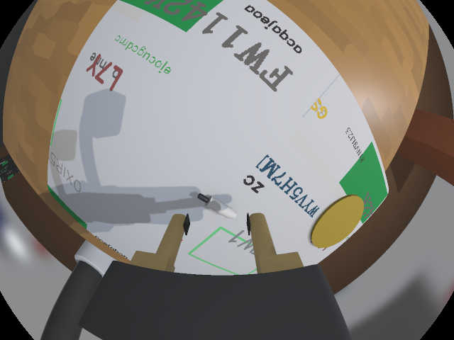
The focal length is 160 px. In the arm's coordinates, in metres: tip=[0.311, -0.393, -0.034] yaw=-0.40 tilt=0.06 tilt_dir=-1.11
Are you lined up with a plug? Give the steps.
Plug: at (218, 206)
Going straight down, the gripper lands at: (218, 195)
Gap right in the picture ~ 0.000 m
Gap up in the picture ~ -0.005 m
Picture right, in the arm's axes = (cos(yaw), sin(yaw)) = (cos(-0.40), sin(-0.40)) = (0.921, -0.389)
Picture up, in the arm's axes = (-sin(yaw), cos(yaw)) = (0.389, 0.921)
Move = gap right * picture right + gap up * picture up = 0.000 * (0.921, -0.389) + (-0.005) * (0.389, 0.921) = (-0.002, -0.005) m
New position = tip + move = (0.311, -0.393) + (-0.002, -0.005) = (0.309, -0.398) m
Distance to move = sqrt((-0.002)**2 + (-0.005)**2) = 0.005 m
Lined up (within 0.02 m)? 0.005 < 0.02, so yes
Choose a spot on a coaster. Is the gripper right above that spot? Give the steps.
Coaster: at (337, 221)
Going straight down, the gripper lands at: (218, 195)
Gap right in the picture ~ 0.160 m
Gap up in the picture ~ -0.056 m
Picture right, in the arm's axes = (cos(yaw), sin(yaw)) = (cos(-0.40), sin(-0.40)) = (0.921, -0.389)
Picture up, in the arm's axes = (-sin(yaw), cos(yaw)) = (0.389, 0.921)
Move = gap right * picture right + gap up * picture up = 0.160 * (0.921, -0.389) + (-0.056) * (0.389, 0.921) = (0.126, -0.114) m
New position = tip + move = (0.311, -0.393) + (0.126, -0.114) = (0.437, -0.507) m
Distance to move = sqrt(0.126**2 + (-0.114)**2) = 0.170 m
Lined up (within 0.02 m)? 0.170 >= 0.02, so no
